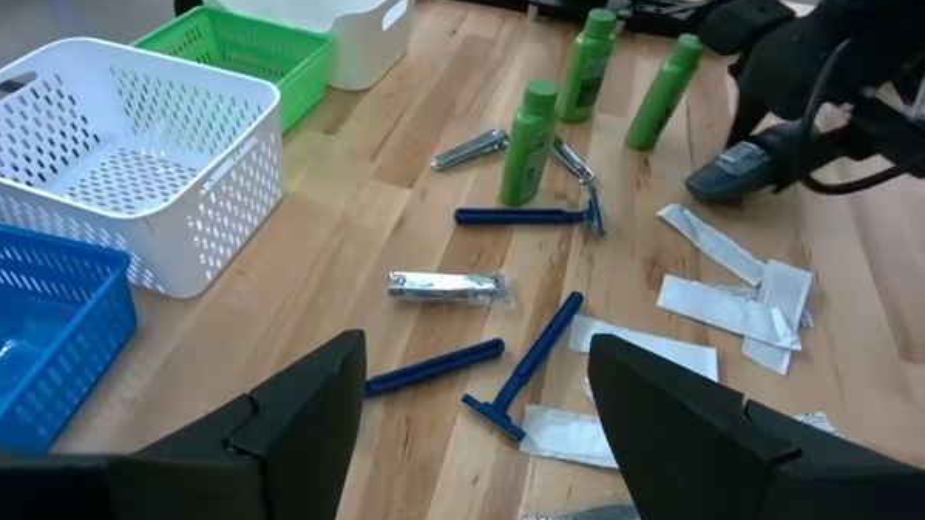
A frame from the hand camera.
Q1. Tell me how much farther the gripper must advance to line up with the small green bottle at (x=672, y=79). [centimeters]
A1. 34cm

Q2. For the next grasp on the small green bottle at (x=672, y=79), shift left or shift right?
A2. right

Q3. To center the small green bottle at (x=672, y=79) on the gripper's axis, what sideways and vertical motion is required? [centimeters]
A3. 18cm to the right and 7cm up

